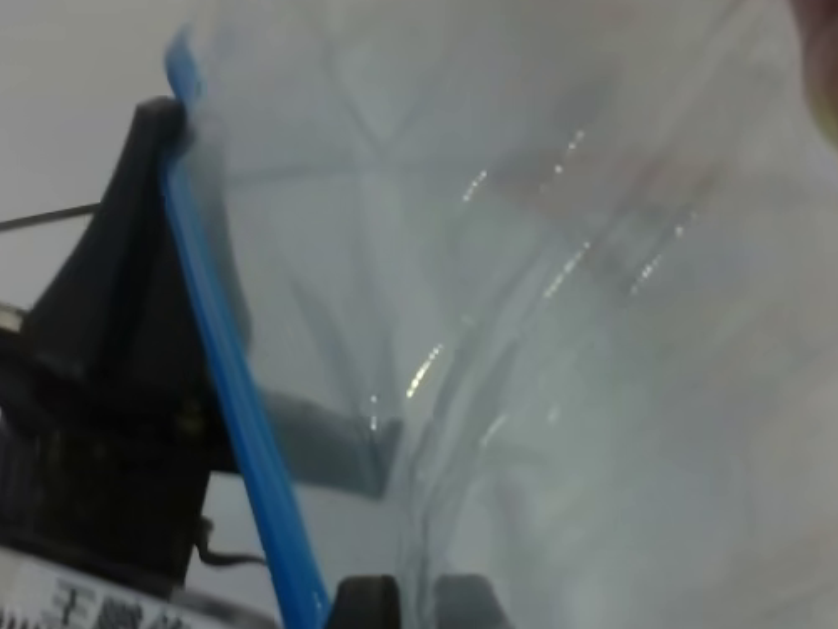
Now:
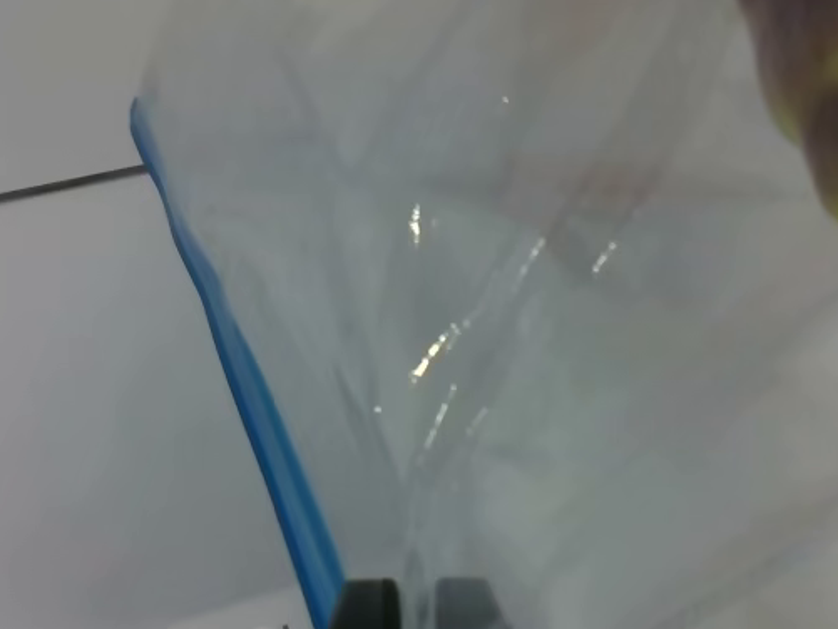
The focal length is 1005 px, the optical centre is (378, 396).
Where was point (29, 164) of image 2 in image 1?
[61, 187]
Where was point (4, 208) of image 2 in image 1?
[36, 230]
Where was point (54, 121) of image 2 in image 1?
[87, 145]
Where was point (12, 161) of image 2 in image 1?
[45, 184]
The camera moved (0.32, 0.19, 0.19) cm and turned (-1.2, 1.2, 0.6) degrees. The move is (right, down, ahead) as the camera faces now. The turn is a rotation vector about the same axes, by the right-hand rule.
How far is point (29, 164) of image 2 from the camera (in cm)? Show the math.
Same point in image 1: (61, 187)
Lens distortion: small
With the camera's turn undone = (61, 187) rotated by (1.2, -1.2, -0.6) degrees = (34, 167)
Disparity in x = 34 - 29 = 5 px, too small to triangulate
Estimated depth ≈ 76.9 cm
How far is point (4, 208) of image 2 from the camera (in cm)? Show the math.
Same point in image 1: (36, 230)
Lens distortion: small
With the camera's turn undone = (36, 230) rotated by (1.2, -1.2, -0.6) degrees = (9, 211)
Disparity in x = 9 - 4 = 5 px, too small to triangulate
Estimated depth ≈ 77.1 cm
